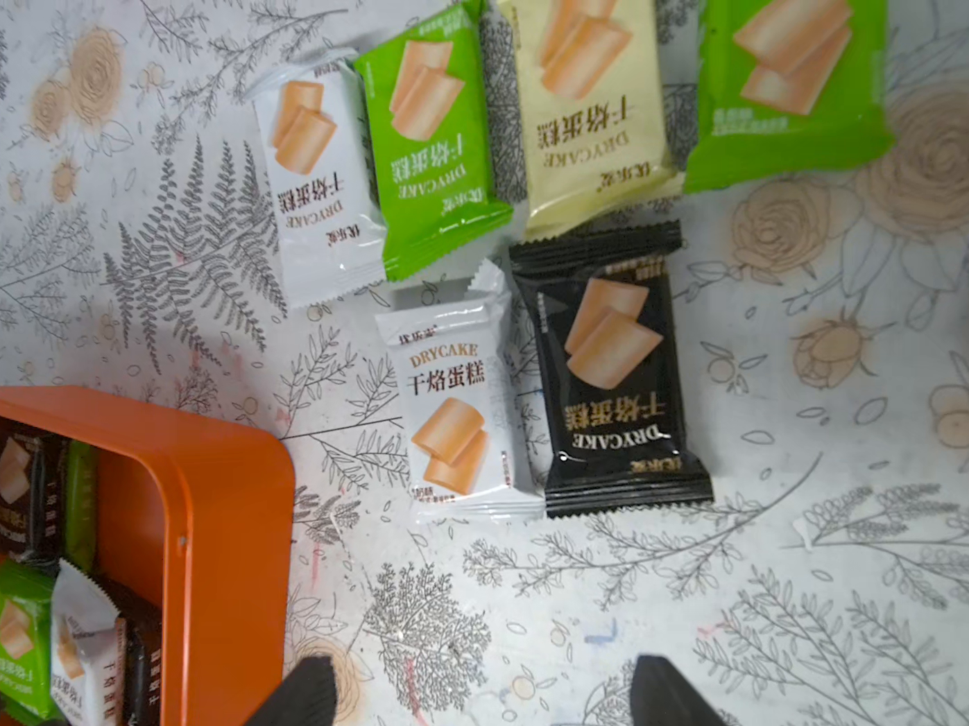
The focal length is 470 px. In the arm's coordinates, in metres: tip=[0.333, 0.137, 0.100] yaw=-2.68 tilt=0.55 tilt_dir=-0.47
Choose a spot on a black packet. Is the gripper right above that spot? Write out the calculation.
Black packet: at (625, 460)
Spot straight below the gripper: (563, 554)
Offset right in the image ≈ 0.023 m
Offset up in the image ≈ 0.035 m
Image right, in the arm's axes = (cos(yaw), sin(yaw)) = (cos(-2.68), sin(-2.68)) = (-0.895, -0.445)
Image up, in the arm's axes = (-sin(yaw), cos(yaw)) = (0.445, -0.895)
Move = offset right × image right + offset up × image up = 0.023 × (-0.895, -0.445) + 0.035 × (0.445, -0.895) = (-0.005, -0.042) m
New position = tip + move = (0.333, 0.137) + (-0.005, -0.042) = (0.328, 0.095) m
Length of the move = √((-0.005)² + (-0.042)²) = 0.042 m
Lined up (within 0.02 m)? 0.042 ≥ 0.02, so no
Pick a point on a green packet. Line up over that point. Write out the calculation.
Green packet: at (422, 73)
Spot straight below the gripper: (563, 554)
Offset right in the image ≈ -0.047 m
Offset up in the image ≈ 0.162 m
Image right, in the arm's axes = (cos(yaw), sin(yaw)) = (cos(-2.68), sin(-2.68)) = (-0.895, -0.445)
Image up, in the arm's axes = (-sin(yaw), cos(yaw)) = (0.445, -0.895)
Move = offset right × image right + offset up × image up = -0.047 × (-0.895, -0.445) + 0.162 × (0.445, -0.895) = (0.114, -0.124) m
New position = tip + move = (0.333, 0.137) + (0.114, -0.124) = (0.447, 0.013) m
Length of the move = √(0.114² + (-0.124)²) = 0.168 m
Already lined up (within 0.02 m)? 0.168 ≥ 0.02, so no
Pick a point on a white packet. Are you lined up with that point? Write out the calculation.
White packet: at (444, 342)
Spot straight below the gripper: (563, 554)
Offset right in the image ≈ -0.040 m
Offset up in the image ≈ 0.073 m
Image right, in the arm's axes = (cos(yaw), sin(yaw)) = (cos(-2.68), sin(-2.68)) = (-0.895, -0.445)
Image up, in the arm's axes = (-sin(yaw), cos(yaw)) = (0.445, -0.895)
Move = offset right × image right + offset up × image up = -0.040 × (-0.895, -0.445) + 0.073 × (0.445, -0.895) = (0.068, -0.048) m
New position = tip + move = (0.333, 0.137) + (0.068, -0.048) = (0.401, 0.089) m
Length of the move = √(0.068² + (-0.048)²) = 0.083 m
Lined up (within 0.02 m)? 0.083 ≥ 0.02, so no
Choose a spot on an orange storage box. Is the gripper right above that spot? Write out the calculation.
Orange storage box: at (195, 510)
Spot straight below the gripper: (563, 554)
Offset right in the image ≈ -0.125 m
Offset up in the image ≈ 0.016 m
Image right, in the arm's axes = (cos(yaw), sin(yaw)) = (cos(-2.68), sin(-2.68)) = (-0.895, -0.445)
Image up, in the arm's axes = (-sin(yaw), cos(yaw)) = (0.445, -0.895)
Move = offset right × image right + offset up × image up = -0.125 × (-0.895, -0.445) + 0.016 × (0.445, -0.895) = (0.119, 0.041) m
New position = tip + move = (0.333, 0.137) + (0.119, 0.041) = (0.452, 0.178) m
Length of the move = √(0.119² + 0.041²) = 0.126 m
Lined up (within 0.02 m)? 0.126 ≥ 0.02, so no
